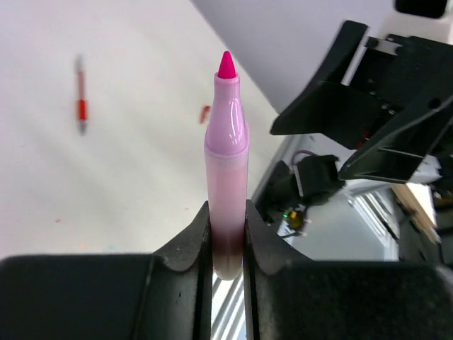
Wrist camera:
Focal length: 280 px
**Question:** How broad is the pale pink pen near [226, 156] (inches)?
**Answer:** 0.5 inches, roughly.

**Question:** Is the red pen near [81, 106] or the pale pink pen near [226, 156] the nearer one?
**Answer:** the pale pink pen

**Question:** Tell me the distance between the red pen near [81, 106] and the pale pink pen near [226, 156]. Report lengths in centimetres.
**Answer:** Close to 36.8 centimetres.

